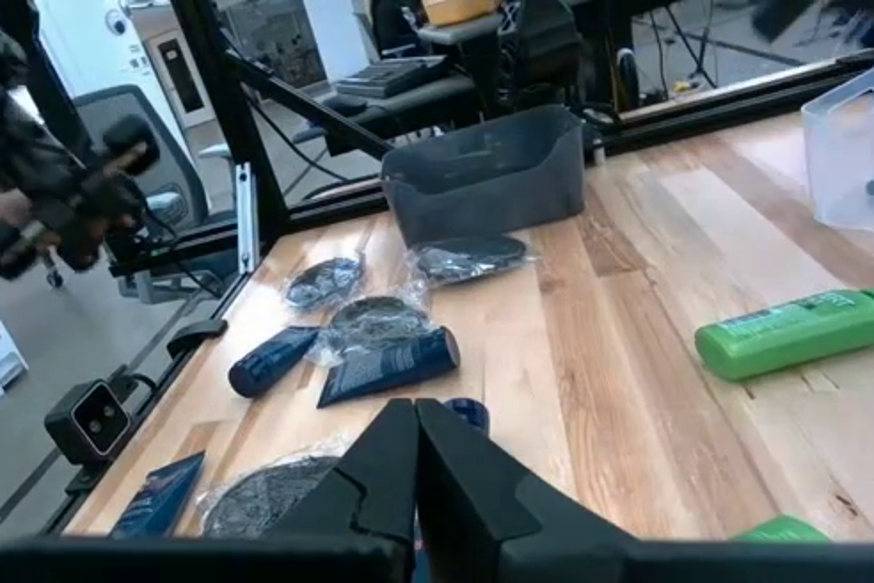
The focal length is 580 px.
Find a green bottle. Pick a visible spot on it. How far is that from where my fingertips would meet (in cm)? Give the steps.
Where the fingertips would meet: pixel (416, 420), depth ≈ 10.9 cm
Green bottle: pixel (823, 326), depth ≈ 29.4 cm
Ahead = object depth - fingertip depth = 29.4 - 10.9 = 18.5 cm
Right of the fingertips ≈ 22.8 cm
Down from the fingertips ≈ -1.7 cm
Total distance = √(ahead² + right² + down²) = √(18.5² + 22.8² + (-1.7)²) = 29.4 cm
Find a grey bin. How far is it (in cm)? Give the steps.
Pixel: (523, 194)
Opposite edges: (392, 206), (582, 154)
Apparent size = √((582 - 392)² + (206 - 154)²) = 197 px
Actual size ≈ 18.7 cm
Depth = focal length × actual size / apparent size = 580 × 18.7 / 197 = 55.1 cm
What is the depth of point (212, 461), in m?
0.400
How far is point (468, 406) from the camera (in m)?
0.322
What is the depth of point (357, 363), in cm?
43.1
